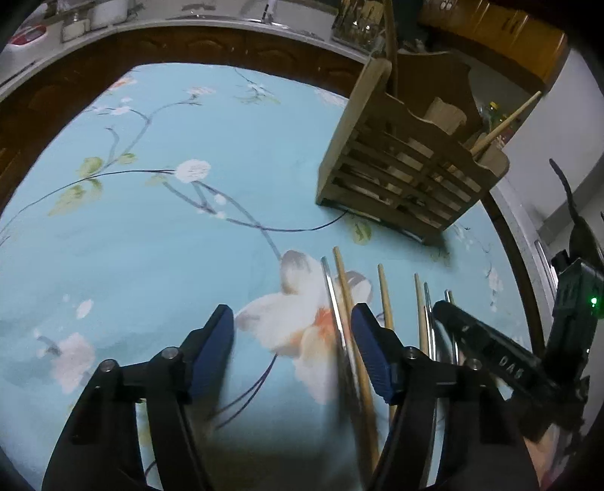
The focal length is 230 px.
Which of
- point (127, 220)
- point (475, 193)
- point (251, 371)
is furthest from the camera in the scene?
point (475, 193)

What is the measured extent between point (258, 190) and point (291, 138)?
10.4cm

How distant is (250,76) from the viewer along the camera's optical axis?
0.337 meters

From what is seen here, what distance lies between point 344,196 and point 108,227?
196mm

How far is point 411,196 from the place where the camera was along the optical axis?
188 mm

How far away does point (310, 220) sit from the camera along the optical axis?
19.5cm

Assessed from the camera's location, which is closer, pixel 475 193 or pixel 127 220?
pixel 127 220

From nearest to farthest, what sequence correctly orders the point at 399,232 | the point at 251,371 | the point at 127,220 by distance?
the point at 251,371 → the point at 127,220 → the point at 399,232

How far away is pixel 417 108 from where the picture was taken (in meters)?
0.164

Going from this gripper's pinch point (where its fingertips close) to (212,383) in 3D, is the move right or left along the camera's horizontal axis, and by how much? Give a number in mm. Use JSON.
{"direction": "left", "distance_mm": 44}

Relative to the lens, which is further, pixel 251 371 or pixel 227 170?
pixel 227 170

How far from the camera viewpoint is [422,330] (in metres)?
0.170

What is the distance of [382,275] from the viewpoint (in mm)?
188

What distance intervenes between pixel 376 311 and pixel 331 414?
3.34 inches

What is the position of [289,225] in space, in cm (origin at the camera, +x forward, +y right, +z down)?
(18.5, -0.1, -1.8)

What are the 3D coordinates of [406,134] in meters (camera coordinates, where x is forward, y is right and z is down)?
(0.138, 0.083, -0.081)

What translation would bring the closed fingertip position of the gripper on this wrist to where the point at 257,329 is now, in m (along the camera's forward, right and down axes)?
(0.005, -0.020, 0.015)

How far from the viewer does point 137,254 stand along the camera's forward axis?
0.133 m

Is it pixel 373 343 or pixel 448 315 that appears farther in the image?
pixel 448 315

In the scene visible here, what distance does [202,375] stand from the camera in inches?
3.00

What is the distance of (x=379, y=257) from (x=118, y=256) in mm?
209

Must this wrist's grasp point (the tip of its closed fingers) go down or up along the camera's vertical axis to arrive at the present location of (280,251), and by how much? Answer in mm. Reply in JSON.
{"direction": "up", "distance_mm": 32}

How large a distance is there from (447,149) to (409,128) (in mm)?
37

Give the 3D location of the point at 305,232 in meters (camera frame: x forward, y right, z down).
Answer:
(0.186, 0.012, -0.012)

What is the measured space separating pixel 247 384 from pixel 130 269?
0.103 metres

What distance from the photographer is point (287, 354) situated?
13.3cm

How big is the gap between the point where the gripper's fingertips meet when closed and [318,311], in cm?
3.1
